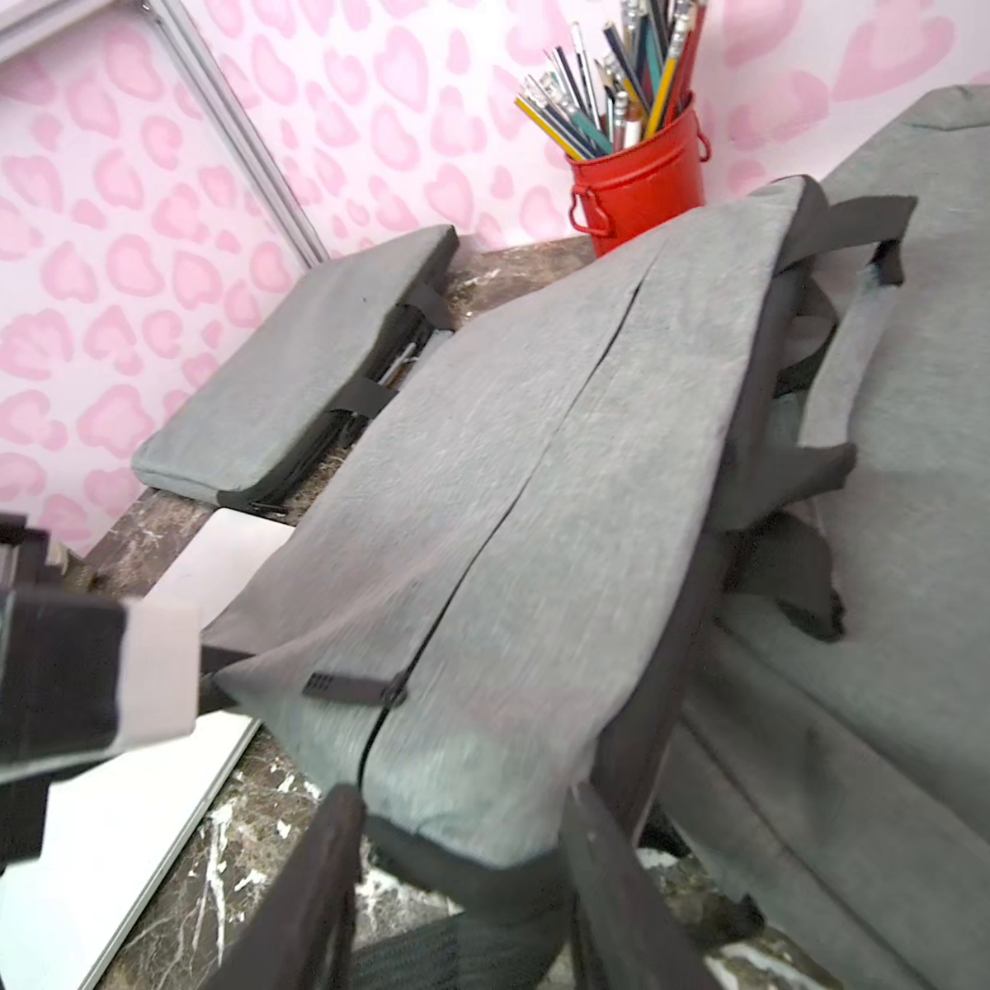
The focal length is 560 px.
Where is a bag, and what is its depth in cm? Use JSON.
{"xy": [248, 435], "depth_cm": 56.4}
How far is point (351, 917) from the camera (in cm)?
9.0
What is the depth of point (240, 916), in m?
0.29
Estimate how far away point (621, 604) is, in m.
0.15
